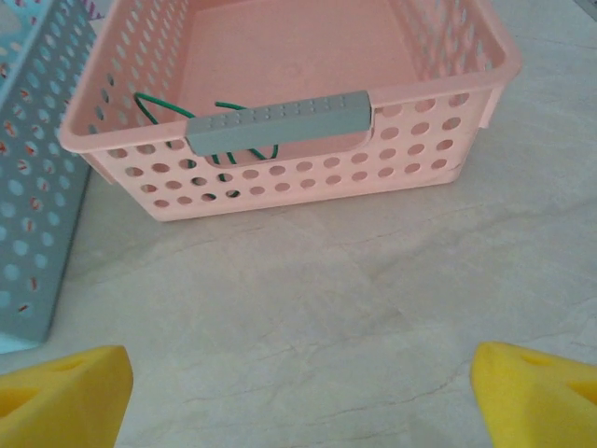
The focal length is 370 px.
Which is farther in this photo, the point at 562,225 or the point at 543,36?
the point at 543,36

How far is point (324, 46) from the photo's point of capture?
311mm

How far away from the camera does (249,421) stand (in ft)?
0.553

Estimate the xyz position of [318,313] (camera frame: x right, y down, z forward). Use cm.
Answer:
(1.3, 4.6, 19.0)

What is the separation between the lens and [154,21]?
0.283m

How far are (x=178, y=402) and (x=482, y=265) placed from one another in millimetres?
168

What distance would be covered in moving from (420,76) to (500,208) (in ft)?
0.388

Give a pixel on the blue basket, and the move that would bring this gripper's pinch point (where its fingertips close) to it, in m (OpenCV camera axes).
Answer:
(28,187), offset (-0.153, -0.057, 0.114)

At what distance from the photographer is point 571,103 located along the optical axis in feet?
0.782

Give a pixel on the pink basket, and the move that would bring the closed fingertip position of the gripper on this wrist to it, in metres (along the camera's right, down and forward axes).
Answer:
(308, 182), offset (0.007, -0.059, 0.116)

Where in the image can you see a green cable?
[173,108]

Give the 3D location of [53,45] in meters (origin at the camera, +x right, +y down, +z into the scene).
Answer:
(-0.166, -0.125, 0.251)

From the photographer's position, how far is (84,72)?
7.75 inches

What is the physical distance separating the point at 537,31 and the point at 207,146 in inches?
11.11

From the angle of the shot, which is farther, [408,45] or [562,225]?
[408,45]

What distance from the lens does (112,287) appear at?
219mm

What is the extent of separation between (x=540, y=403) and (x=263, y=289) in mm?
149

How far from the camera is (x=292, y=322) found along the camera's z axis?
19.0 centimetres

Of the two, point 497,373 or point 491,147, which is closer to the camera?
point 497,373

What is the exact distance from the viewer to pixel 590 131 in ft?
0.734
